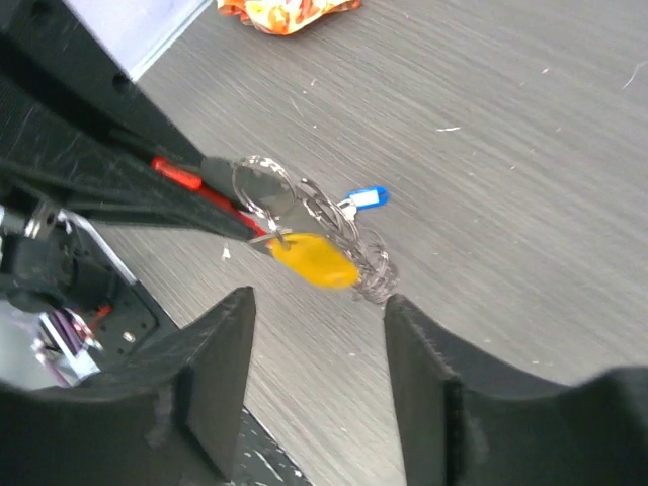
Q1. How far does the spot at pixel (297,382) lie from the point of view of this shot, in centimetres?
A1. Its depth is about 44.9 cm.

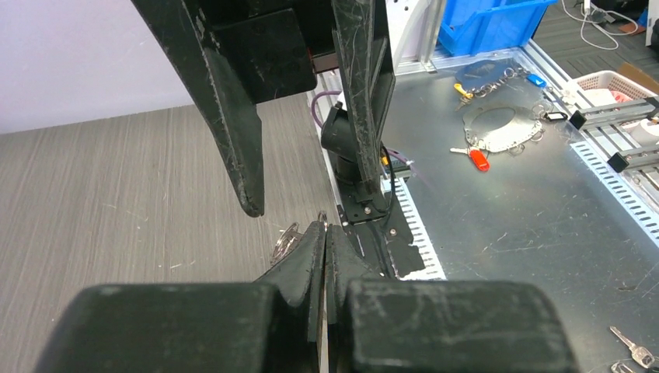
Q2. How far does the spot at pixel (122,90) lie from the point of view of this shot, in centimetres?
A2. Its depth is about 70.0 cm.

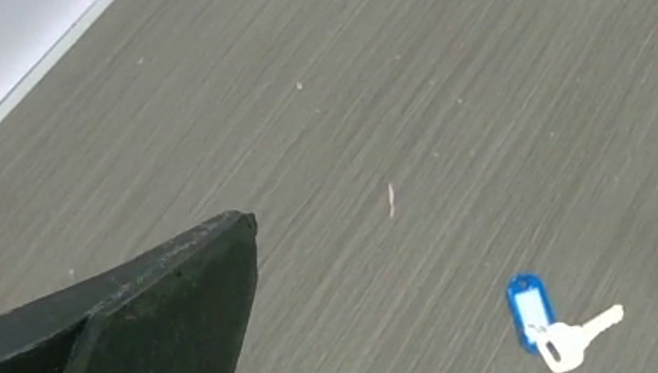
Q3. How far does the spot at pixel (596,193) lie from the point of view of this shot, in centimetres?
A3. Its depth is about 44.6 cm.

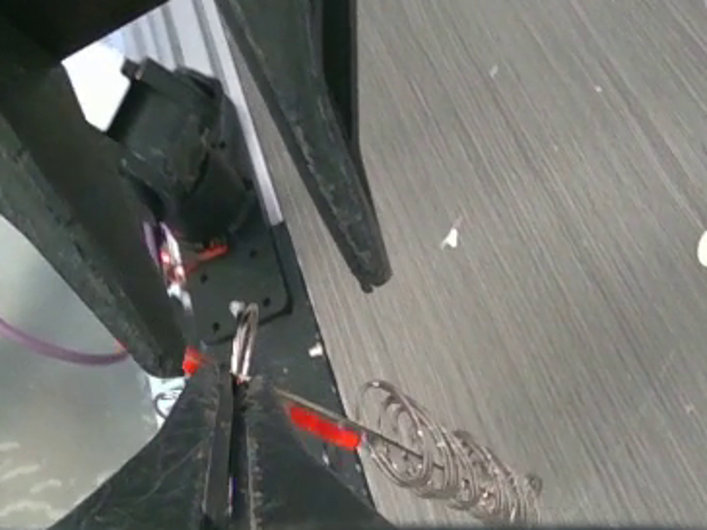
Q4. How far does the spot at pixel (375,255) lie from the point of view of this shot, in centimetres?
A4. Its depth is about 15.0 cm.

